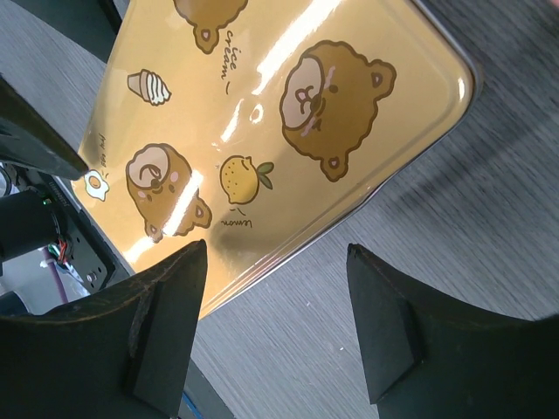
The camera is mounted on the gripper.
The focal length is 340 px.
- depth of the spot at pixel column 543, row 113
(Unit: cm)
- 12.0cm.
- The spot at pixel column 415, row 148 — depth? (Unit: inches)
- 3.8in.
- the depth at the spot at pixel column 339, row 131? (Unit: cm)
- 10.5cm.
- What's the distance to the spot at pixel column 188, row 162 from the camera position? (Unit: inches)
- 5.6in.
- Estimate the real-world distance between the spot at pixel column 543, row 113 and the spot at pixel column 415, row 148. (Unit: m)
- 0.061m.
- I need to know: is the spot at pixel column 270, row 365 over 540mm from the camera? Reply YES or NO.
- NO.
